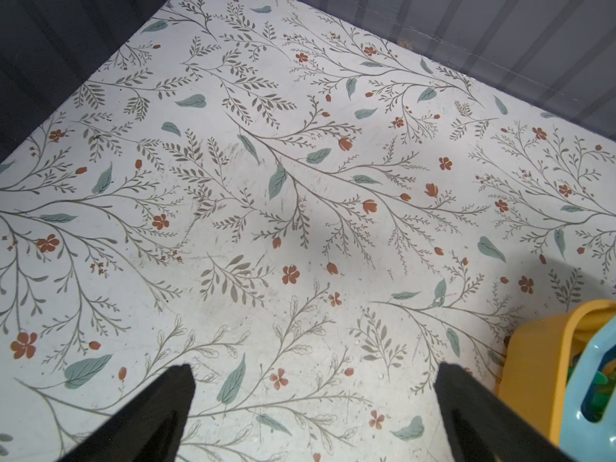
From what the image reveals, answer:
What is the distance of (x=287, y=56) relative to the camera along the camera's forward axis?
322 millimetres

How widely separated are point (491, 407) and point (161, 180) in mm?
281

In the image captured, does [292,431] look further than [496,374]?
No

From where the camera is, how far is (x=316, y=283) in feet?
0.774

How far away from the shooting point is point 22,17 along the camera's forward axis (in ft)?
0.859

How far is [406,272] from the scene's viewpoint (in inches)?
9.75

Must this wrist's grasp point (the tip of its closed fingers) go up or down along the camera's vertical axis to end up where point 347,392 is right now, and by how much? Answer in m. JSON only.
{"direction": "down", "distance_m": 0.072}

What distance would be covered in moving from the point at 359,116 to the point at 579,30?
26.5cm

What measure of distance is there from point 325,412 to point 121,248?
0.706 feet

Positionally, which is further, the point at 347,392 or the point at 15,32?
the point at 15,32

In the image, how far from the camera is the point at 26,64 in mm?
278

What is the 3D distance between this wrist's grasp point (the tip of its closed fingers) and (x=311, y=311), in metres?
0.133

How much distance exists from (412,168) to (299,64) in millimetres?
183

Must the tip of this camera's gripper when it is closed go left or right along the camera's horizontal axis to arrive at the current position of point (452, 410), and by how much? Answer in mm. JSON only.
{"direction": "right", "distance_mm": 46}

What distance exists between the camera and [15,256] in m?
0.218

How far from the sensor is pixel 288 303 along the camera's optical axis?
228 mm

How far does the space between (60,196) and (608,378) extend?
1.524 feet

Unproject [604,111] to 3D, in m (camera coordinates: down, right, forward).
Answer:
(-0.150, 0.397, 0.341)

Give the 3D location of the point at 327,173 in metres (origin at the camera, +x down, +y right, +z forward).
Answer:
(-0.057, 0.021, 0.275)

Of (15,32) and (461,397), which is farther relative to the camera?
(15,32)

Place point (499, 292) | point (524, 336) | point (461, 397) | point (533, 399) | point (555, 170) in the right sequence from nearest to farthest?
point (461, 397) < point (533, 399) < point (524, 336) < point (499, 292) < point (555, 170)

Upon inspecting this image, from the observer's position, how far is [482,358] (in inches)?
8.98

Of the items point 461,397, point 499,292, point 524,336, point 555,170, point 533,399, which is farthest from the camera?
point 555,170

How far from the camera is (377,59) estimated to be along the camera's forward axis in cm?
33.7

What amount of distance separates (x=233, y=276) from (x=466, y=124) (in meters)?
0.319

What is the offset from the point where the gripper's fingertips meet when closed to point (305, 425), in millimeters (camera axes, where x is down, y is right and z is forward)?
(90, -3, 105)

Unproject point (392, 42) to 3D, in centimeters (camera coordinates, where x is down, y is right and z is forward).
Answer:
(-23.9, 11.5, 35.0)
